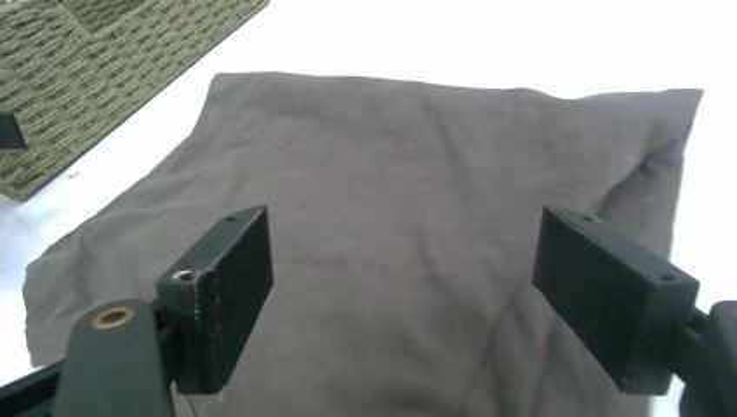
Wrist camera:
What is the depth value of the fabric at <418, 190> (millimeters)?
The fabric at <418, 190> sits about 189 millimeters away.
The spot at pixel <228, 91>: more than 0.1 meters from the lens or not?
Yes.
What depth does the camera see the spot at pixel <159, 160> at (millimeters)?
It's about 304 millimeters away.
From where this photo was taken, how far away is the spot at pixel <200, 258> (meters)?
Estimated at 0.074 meters.
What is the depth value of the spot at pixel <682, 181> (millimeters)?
Around 150 millimeters.
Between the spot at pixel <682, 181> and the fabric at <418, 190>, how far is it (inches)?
Roughly 4.2 inches in a straight line.
